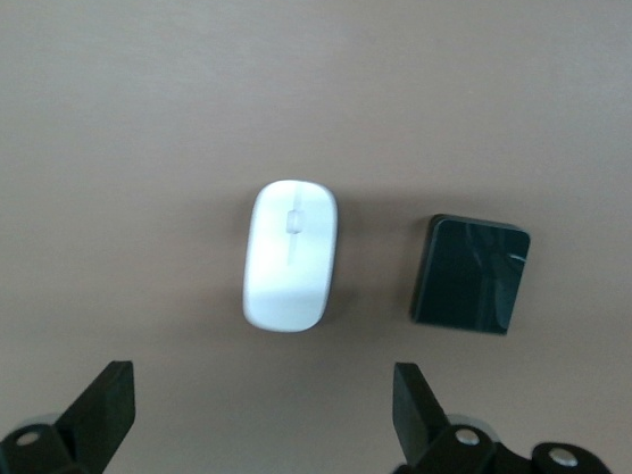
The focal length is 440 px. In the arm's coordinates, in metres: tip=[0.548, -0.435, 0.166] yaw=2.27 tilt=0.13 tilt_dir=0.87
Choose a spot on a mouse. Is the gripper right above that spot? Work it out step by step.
Mouse: at (292, 234)
Going straight down, the gripper lands at: (272, 248)
Error right in the picture ≈ 0.015 m
Error up in the picture ≈ 0.010 m
Picture right, in the arm's axes = (cos(yaw), sin(yaw)) = (cos(2.27), sin(2.27)) = (-0.644, 0.765)
Picture up, in the arm's axes = (-sin(yaw), cos(yaw)) = (-0.765, -0.644)
Move = error right × picture right + error up × picture up = 0.015 × (-0.644, 0.765) + 0.010 × (-0.765, -0.644) = (-0.017, 0.005) m
Target = tip + move = (0.548, -0.435) + (-0.017, 0.005) = (0.531, -0.430) m
Length of the move = √((-0.017)² + 0.005²) = 0.018 m
Lined up (within 0.02 m)? 0.018 < 0.02, so yes
